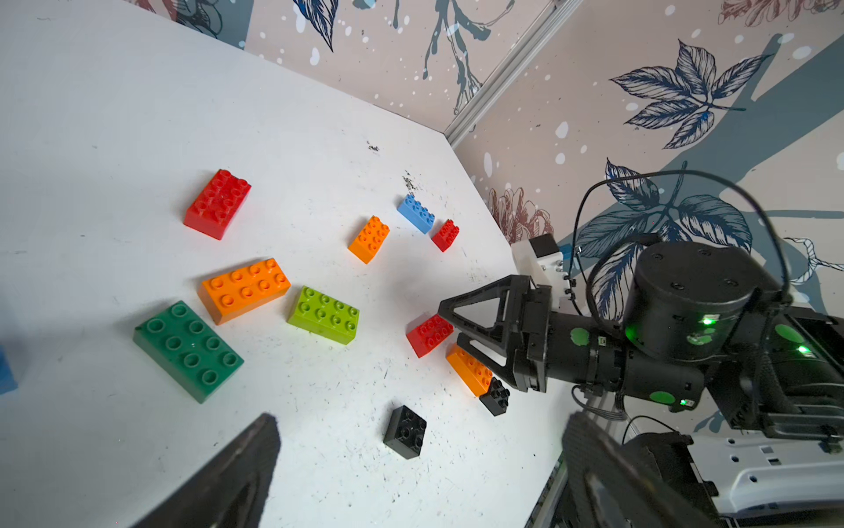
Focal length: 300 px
Towing the small black square brick at <495, 396> and the dark green oblong brick at <187, 350> away from the lens together, is the small black square brick at <495, 396> the trailing one? No
A robot reported the dark green oblong brick at <187, 350> as the more distant object compared with the small black square brick at <495, 396>. Was that report accurate? No
If the small black square brick at <495, 396> should be pushed toward the dark green oblong brick at <187, 350>, do the fingers go on its left or right side in the camera image? Right
To get the dark green oblong brick at <187, 350> sliding toward the small black square brick at <495, 396>, which side of it do I hit, left or right, camera view? Left
